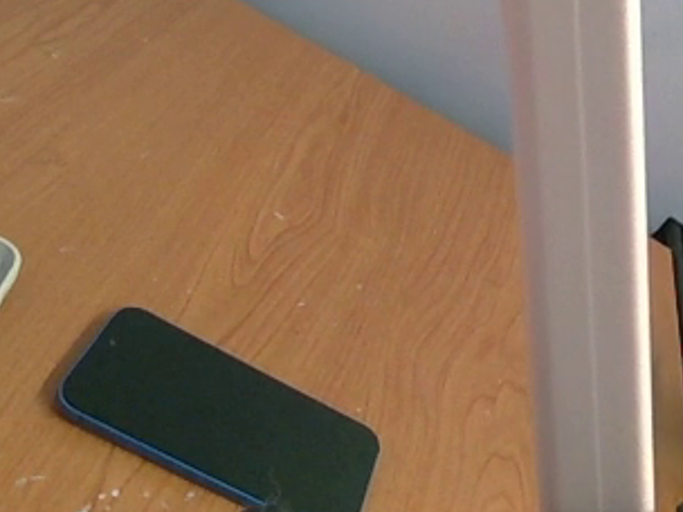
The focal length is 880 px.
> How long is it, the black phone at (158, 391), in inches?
5.7in.
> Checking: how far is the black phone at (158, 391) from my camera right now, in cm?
40.2cm.
